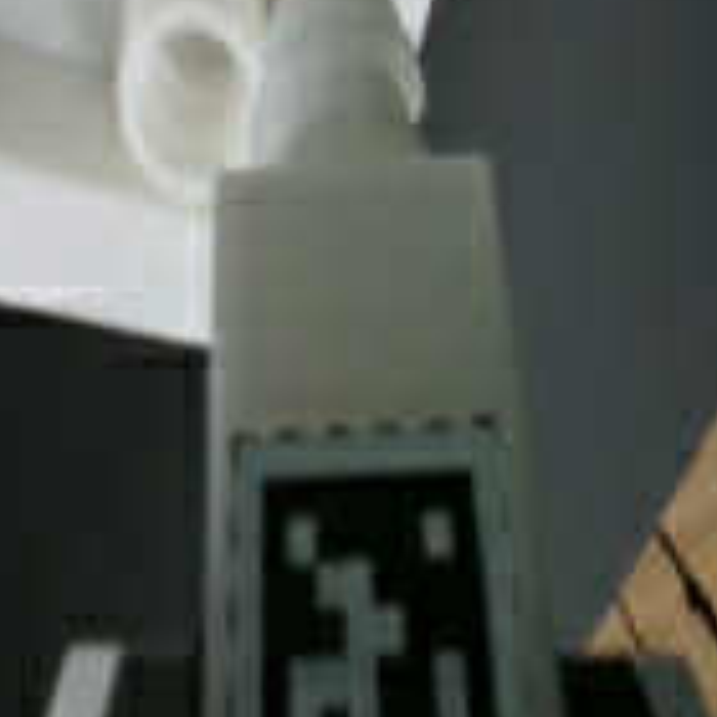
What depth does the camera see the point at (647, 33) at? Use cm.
Roughly 21.9 centimetres from the viewpoint.

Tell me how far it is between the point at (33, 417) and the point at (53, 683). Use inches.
Roughly 3.8 inches in a straight line.

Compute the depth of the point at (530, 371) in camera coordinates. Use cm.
It's roughly 27.3 centimetres from the lens.

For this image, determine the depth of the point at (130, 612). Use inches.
Approximately 12.3 inches.

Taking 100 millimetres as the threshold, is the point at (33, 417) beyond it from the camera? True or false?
True.

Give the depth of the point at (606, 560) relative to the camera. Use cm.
It's roughly 32.7 centimetres from the lens.

